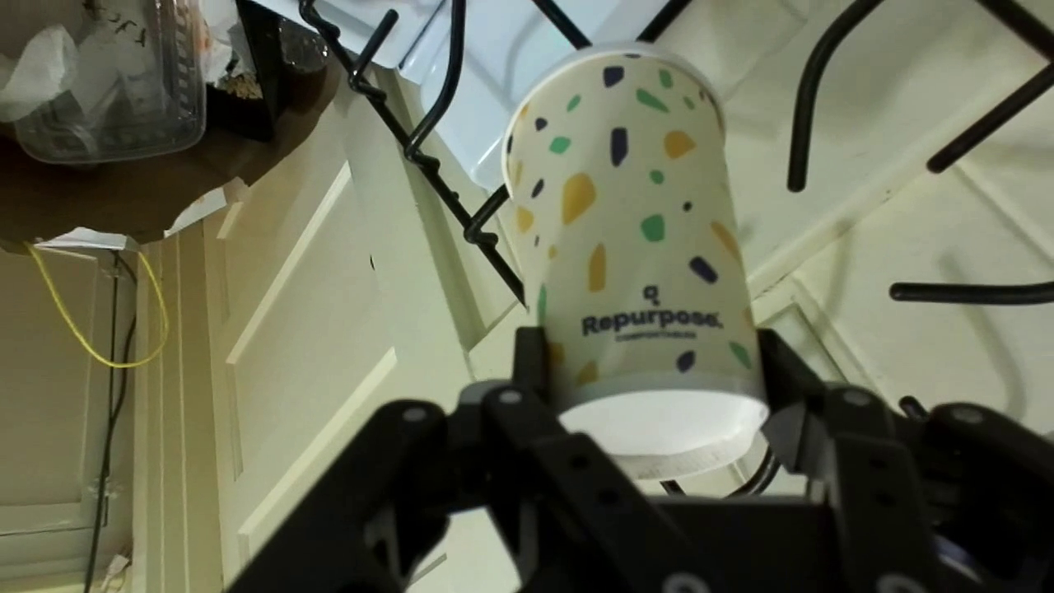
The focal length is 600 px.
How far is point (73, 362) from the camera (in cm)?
137.5
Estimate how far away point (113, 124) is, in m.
0.593
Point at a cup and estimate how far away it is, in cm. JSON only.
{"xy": [613, 155], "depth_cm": 16.5}
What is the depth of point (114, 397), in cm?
137.2
